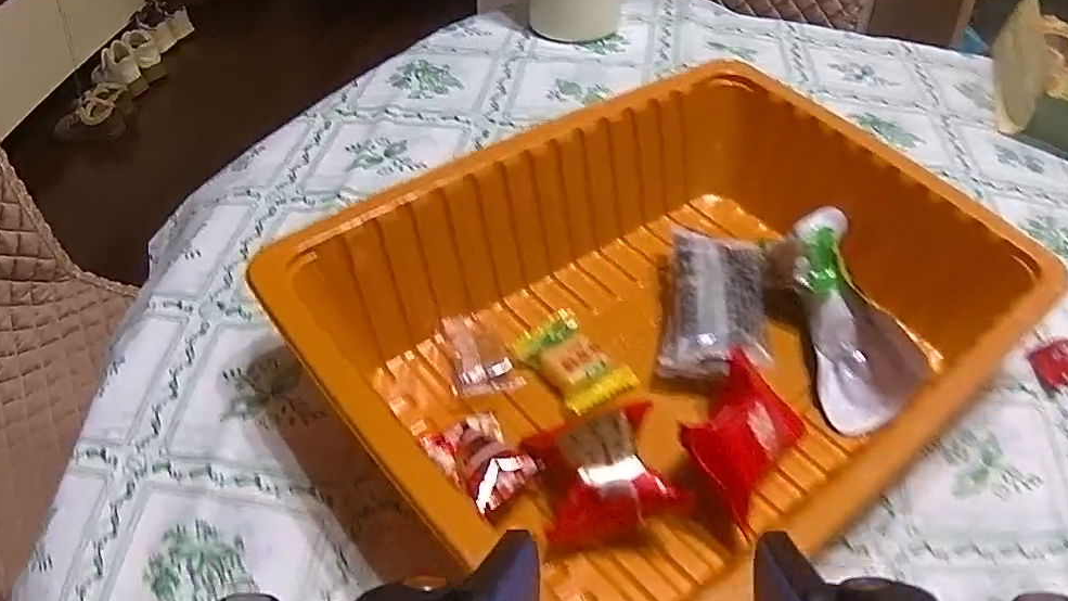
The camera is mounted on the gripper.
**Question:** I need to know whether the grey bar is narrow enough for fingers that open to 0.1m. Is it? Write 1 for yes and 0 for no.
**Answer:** 1

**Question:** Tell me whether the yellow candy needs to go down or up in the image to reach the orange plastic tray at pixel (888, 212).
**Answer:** Up.

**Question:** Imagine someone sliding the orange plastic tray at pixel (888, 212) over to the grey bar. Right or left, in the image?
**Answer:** Left.

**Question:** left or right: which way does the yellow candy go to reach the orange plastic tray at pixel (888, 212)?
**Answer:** Right.

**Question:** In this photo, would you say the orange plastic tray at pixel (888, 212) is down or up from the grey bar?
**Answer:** Up.

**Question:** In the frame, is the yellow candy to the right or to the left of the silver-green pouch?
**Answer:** Left.

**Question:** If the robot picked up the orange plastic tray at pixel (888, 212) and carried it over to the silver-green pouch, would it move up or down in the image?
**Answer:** Down.

